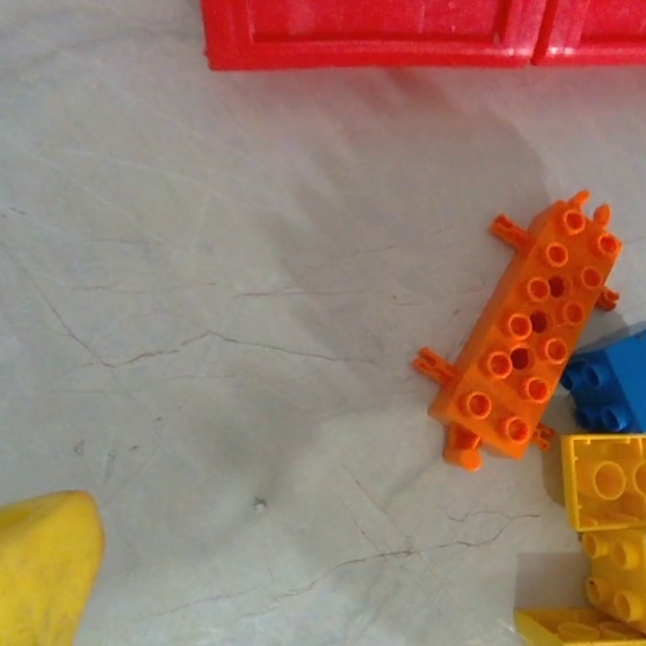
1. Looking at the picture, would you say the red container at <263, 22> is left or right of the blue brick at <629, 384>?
Left.
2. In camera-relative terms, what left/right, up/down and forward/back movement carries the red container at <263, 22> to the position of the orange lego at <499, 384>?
Right 3 inches; down 5 inches; forward 1 inch.
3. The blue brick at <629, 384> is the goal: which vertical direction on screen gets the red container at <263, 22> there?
Down.
